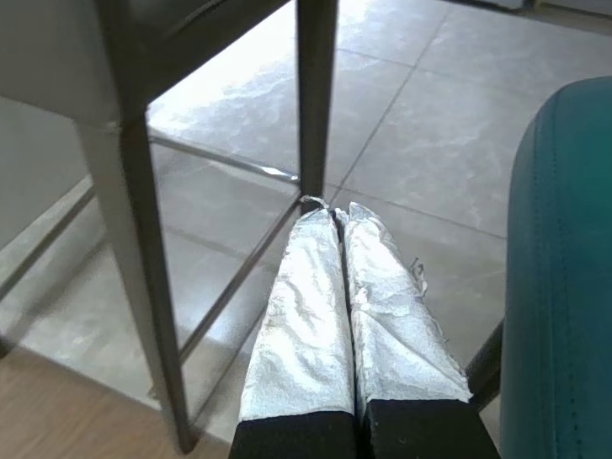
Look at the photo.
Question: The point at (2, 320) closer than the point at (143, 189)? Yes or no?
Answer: No.

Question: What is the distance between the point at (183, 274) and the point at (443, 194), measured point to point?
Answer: 22.9 inches.

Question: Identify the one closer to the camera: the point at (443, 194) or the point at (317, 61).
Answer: The point at (317, 61).

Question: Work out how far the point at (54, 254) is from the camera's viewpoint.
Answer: 40.0 inches.

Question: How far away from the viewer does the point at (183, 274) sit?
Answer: 39.6 inches.

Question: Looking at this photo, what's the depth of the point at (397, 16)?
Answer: 73.0 inches.

